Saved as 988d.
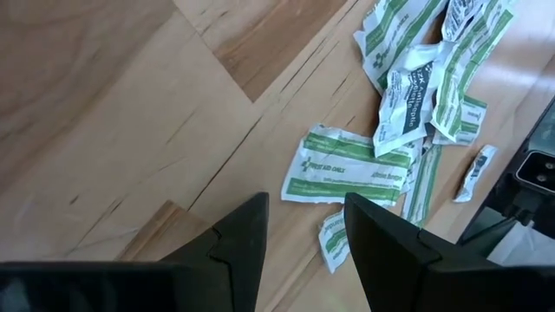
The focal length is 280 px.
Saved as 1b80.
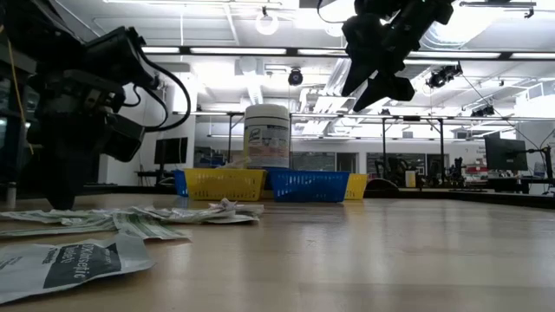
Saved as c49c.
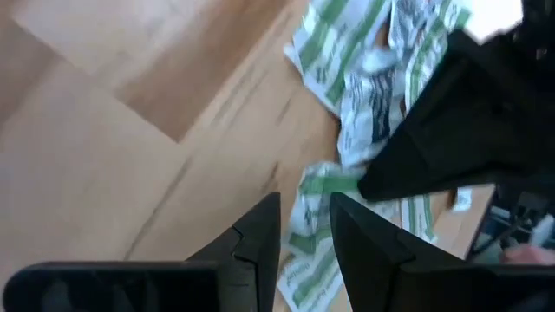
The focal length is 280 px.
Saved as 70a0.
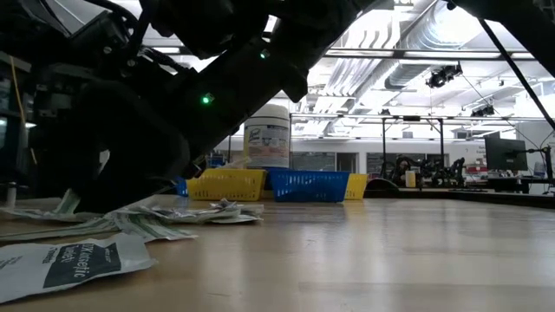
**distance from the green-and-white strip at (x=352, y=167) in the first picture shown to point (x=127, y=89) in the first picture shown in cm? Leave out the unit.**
10.7

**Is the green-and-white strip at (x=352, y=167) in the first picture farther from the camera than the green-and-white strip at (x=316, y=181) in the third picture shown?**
Yes.

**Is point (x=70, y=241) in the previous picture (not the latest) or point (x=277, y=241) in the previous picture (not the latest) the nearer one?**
point (x=70, y=241) in the previous picture (not the latest)

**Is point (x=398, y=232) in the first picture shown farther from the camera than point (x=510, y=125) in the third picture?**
No.

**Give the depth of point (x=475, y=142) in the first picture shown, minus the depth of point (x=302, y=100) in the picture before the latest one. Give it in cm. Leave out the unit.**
14.6

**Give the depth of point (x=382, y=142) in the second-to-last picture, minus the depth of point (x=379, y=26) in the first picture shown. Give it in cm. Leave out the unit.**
2.6

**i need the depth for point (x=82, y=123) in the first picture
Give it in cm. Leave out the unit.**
6.7

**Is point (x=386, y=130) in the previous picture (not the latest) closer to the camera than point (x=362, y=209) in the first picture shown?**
No.

